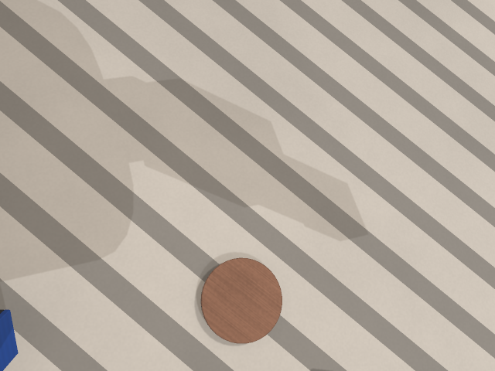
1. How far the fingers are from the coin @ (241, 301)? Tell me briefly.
Something like 0.8 in.
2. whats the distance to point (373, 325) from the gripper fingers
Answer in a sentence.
I'd put it at 1.8 in.
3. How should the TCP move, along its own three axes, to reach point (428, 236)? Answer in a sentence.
It's 2.3 in to the right, 0.2 in up and 1.8 in forward.
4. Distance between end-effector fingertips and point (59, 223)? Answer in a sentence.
The gap is 2.4 in.
